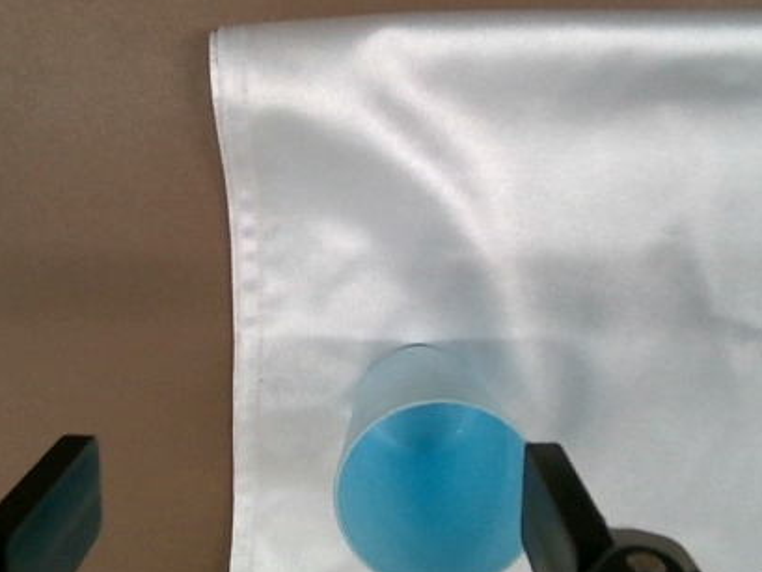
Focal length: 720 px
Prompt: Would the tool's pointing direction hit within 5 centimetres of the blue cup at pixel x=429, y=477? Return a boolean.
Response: false

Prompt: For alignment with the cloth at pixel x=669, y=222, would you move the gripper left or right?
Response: right

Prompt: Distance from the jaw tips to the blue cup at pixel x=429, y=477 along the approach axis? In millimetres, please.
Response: 152 millimetres

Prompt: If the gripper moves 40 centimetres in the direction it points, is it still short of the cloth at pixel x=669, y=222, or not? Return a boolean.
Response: false

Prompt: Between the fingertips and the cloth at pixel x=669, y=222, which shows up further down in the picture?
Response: the fingertips

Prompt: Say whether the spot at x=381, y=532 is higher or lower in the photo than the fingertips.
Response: lower

